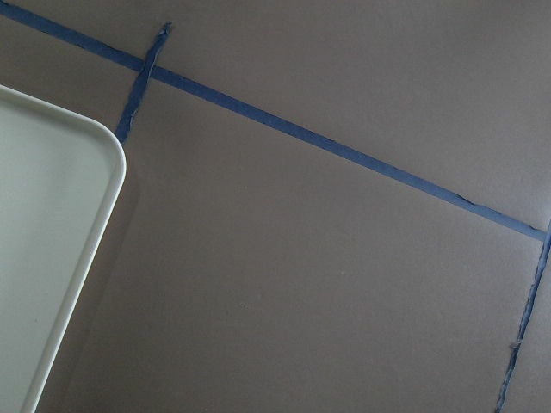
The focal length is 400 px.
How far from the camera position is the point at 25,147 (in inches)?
10.86

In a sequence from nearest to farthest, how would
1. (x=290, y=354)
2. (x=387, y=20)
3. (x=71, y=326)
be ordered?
(x=71, y=326) < (x=290, y=354) < (x=387, y=20)

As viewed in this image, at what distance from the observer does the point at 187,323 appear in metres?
0.307

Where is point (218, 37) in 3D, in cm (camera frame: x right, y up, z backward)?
(-4.5, 13.3, -31.2)

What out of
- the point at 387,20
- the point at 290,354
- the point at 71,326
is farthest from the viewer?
the point at 387,20

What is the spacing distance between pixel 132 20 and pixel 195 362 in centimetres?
26.2

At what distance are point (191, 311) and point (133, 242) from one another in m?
0.068

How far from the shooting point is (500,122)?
379 millimetres

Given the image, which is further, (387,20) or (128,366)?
(387,20)

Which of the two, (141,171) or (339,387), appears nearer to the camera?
(141,171)

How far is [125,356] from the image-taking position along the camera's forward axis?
29.5cm

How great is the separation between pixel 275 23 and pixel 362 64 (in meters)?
0.081

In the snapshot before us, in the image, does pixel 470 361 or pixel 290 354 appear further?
pixel 470 361

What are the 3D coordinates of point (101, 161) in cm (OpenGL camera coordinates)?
(-12.5, 3.4, -28.7)

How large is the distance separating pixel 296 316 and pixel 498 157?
0.242 m

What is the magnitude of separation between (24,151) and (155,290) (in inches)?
5.25

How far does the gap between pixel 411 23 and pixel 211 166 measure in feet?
0.719

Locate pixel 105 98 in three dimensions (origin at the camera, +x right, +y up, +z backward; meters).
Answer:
(-0.124, 0.080, -0.291)

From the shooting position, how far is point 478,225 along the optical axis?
0.372m

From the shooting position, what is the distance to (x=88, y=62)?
0.288 metres

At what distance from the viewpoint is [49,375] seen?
282 millimetres

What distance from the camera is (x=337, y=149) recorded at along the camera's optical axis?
0.337 metres

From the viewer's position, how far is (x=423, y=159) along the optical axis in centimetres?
35.8
